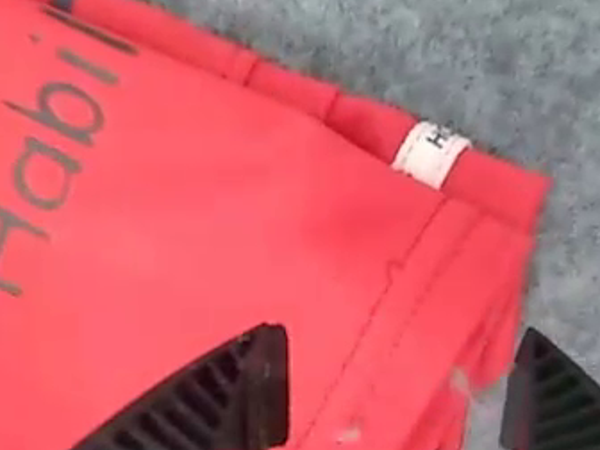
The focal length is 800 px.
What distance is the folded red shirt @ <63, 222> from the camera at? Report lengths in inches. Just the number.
6.2
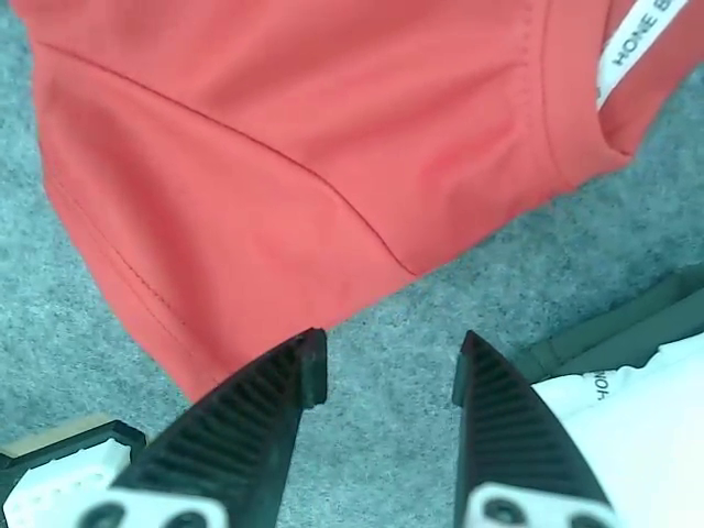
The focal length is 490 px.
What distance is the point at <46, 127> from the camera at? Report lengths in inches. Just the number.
6.5
